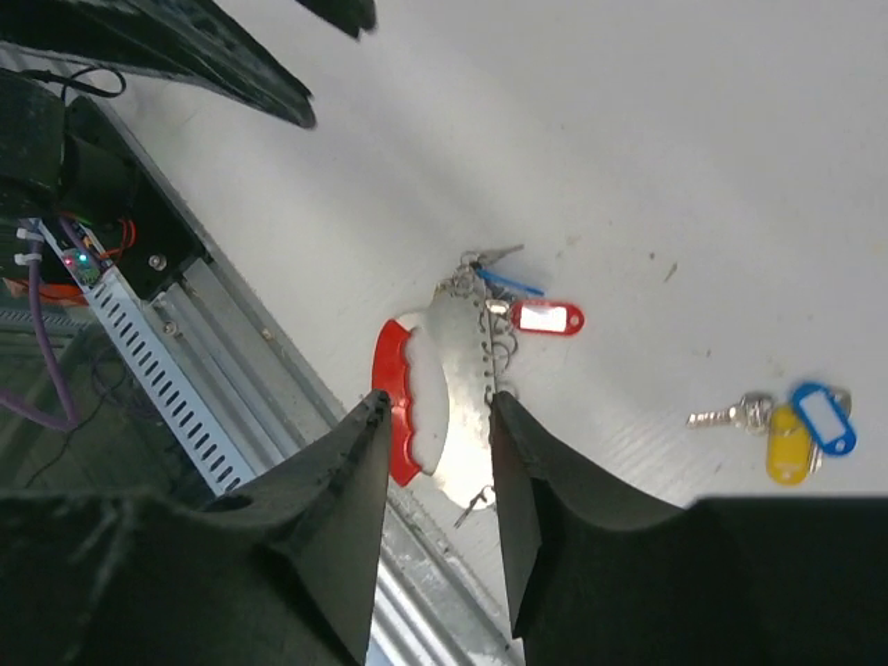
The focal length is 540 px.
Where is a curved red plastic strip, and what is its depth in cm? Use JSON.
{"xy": [390, 360], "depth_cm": 38.8}
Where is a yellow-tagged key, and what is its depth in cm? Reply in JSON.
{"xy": [791, 447], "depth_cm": 32.4}
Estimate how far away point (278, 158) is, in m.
0.431
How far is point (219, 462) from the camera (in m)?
0.424
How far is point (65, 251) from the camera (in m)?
0.480
